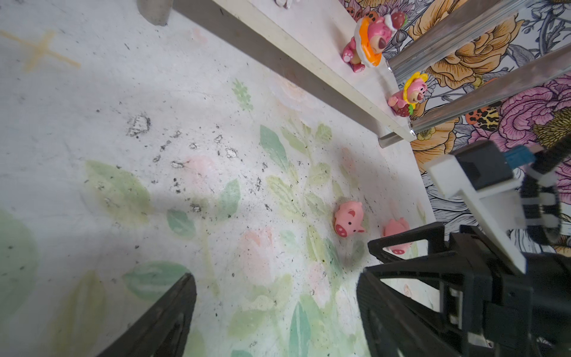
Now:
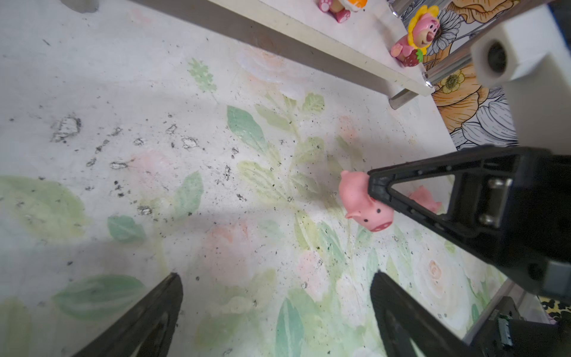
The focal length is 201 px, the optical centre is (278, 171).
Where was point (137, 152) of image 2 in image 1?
[192, 155]
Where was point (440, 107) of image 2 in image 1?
[414, 151]
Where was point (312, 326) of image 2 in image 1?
[317, 330]
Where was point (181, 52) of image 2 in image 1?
[227, 72]
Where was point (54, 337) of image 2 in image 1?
[122, 312]
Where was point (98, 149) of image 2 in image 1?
[162, 148]
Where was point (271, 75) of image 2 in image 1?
[293, 103]
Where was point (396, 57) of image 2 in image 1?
[391, 107]
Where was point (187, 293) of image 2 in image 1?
[224, 287]
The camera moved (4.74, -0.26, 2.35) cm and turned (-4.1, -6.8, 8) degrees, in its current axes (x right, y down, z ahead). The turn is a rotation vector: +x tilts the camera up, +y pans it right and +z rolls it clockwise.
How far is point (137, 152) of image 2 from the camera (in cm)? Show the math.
Same point in image 1: (192, 155)
Lens distortion: small
With the camera's turn undone = (192, 155) rotated by (4.1, 6.8, -8) degrees = (216, 152)
Disparity in x = 216 - 137 = 79 px
Pixels from centre = 216 - 278 = -62 px
Depth = (focal length * move right - pixels from centre * move ahead) / disparity = (201 * 4.74 - (-62) * 2.35) / 79 = (952.74 - (-145.7)) / 79 = 1098.44 / 79 = 13.9 cm
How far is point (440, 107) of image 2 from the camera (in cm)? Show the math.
Same point in image 1: (414, 151)
Lens distortion: small
With the camera's turn undone = (414, 151) rotated by (4.1, 6.8, -8) degrees = (448, 111)
Disparity in x = 448 - 440 = 8 px, too small to triangulate
Depth by eye ~ 64.1 cm
